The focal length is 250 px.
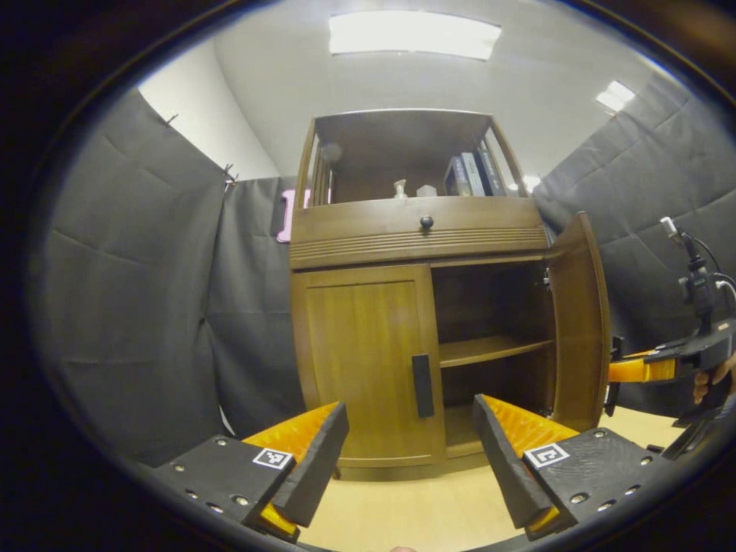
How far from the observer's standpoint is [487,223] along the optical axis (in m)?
0.45

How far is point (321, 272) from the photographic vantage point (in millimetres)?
471

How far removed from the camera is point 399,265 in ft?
1.53

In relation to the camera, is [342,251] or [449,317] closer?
[342,251]

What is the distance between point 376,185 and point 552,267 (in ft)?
2.18

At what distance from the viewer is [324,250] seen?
1.581 ft

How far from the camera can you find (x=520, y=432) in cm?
8.6

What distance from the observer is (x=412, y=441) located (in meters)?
0.41

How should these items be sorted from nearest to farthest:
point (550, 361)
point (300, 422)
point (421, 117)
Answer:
1. point (300, 422)
2. point (550, 361)
3. point (421, 117)

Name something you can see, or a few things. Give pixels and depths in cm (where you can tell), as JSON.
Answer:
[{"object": "brown wooden shoe cabinet", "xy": [415, 230], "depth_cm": 47.0}, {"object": "shelf", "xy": [494, 349]}, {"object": "dark vertical handle", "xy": [421, 375], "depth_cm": 41.3}]

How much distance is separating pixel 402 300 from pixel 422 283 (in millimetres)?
54

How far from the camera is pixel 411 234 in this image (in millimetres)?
470

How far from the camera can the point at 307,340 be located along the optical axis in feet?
1.47

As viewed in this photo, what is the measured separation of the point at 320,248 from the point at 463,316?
0.53 m

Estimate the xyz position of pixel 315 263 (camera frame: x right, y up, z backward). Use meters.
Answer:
(-0.104, 0.028, -0.477)

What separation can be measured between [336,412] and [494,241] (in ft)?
1.47

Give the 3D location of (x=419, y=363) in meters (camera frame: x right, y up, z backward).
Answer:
(0.091, -0.182, -0.417)

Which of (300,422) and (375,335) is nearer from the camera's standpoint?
(300,422)
